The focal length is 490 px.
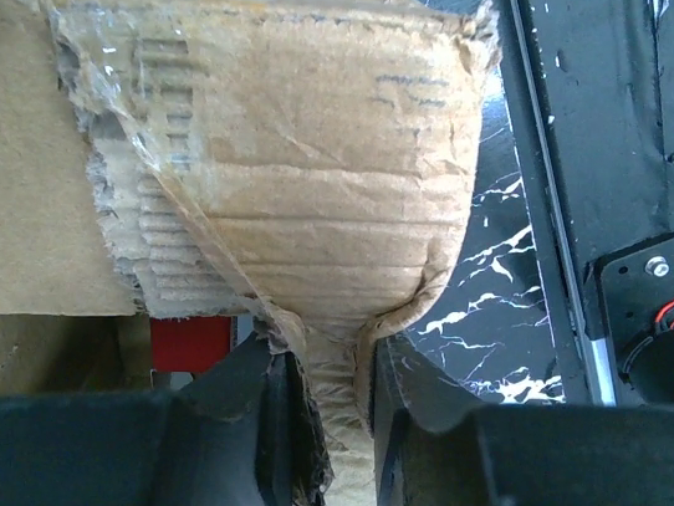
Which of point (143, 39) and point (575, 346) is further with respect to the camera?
point (575, 346)

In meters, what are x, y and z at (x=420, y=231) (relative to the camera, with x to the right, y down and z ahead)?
(0.017, -0.004, 0.101)

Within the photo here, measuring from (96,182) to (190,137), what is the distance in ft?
0.072

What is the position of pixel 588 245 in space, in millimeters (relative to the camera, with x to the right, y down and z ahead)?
(166, -5, 314)

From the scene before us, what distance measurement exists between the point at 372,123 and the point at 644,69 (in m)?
0.249

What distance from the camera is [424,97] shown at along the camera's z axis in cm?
8.7

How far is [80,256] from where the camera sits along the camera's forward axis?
0.348 ft

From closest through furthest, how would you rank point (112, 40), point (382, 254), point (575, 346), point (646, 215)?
point (112, 40) → point (382, 254) → point (646, 215) → point (575, 346)

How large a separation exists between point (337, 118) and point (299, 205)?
0.060 ft

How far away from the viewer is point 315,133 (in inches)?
3.50

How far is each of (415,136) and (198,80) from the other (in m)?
0.040

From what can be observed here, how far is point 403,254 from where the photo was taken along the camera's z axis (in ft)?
0.338

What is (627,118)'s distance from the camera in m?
0.274

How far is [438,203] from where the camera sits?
9.8 cm

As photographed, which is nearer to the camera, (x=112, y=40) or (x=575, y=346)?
(x=112, y=40)

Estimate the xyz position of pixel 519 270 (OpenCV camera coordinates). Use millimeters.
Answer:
(123, 12, 323)

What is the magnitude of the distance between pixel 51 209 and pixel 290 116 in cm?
5.4

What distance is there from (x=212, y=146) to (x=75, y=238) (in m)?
0.039

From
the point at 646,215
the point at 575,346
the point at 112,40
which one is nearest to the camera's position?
the point at 112,40

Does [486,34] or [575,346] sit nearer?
[486,34]

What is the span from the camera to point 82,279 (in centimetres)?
11.0

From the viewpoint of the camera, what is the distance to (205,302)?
11.2cm

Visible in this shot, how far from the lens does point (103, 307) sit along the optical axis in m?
0.116
